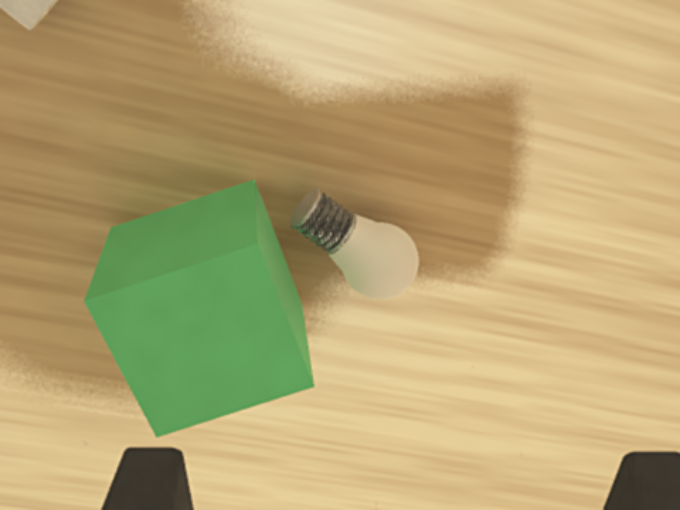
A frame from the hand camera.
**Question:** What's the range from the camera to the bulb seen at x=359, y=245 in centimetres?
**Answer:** Around 22.0 centimetres.

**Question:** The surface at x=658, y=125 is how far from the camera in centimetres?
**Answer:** Around 23.5 centimetres.

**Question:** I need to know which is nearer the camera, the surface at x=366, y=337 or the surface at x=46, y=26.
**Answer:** The surface at x=46, y=26.

